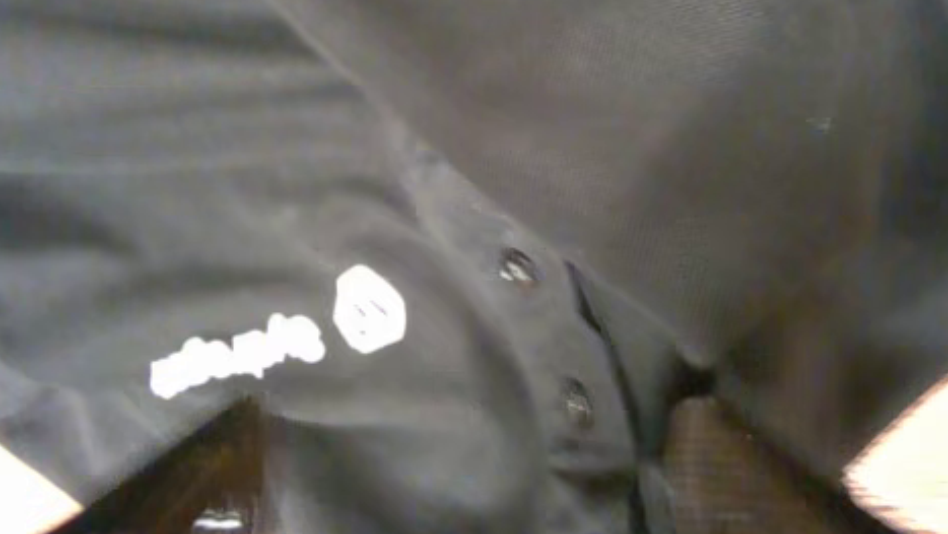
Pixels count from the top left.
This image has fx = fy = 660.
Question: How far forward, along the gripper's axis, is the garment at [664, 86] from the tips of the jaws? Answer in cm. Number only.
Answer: 8.2

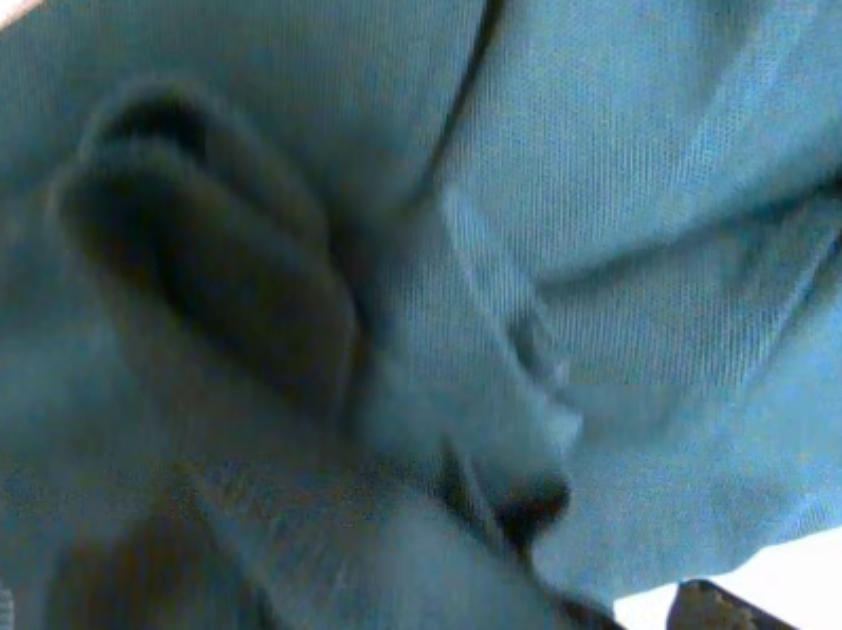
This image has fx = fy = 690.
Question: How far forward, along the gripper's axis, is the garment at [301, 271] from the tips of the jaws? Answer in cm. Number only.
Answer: 4.7

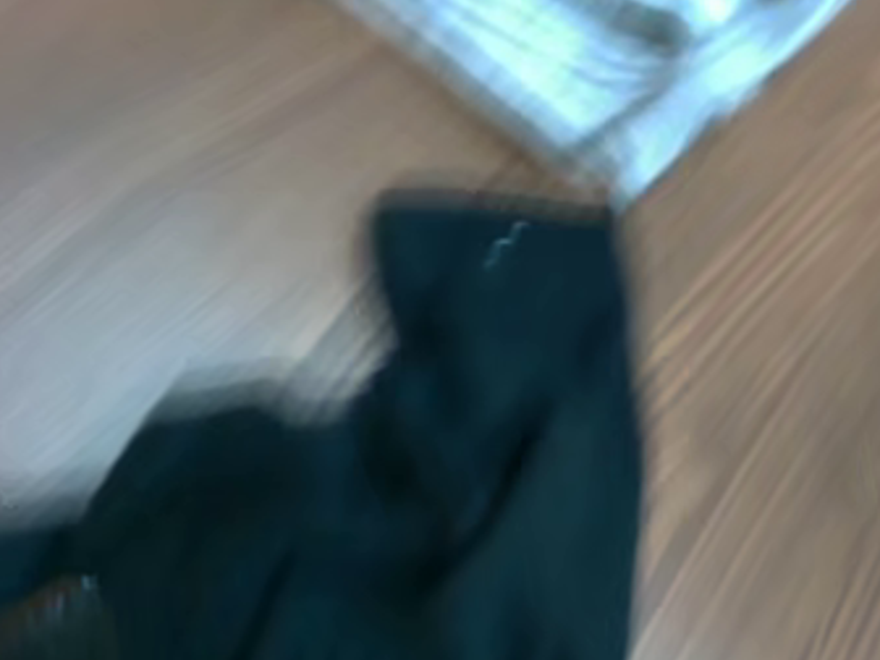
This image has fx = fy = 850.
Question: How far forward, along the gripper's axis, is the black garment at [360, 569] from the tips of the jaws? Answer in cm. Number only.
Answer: 17.3

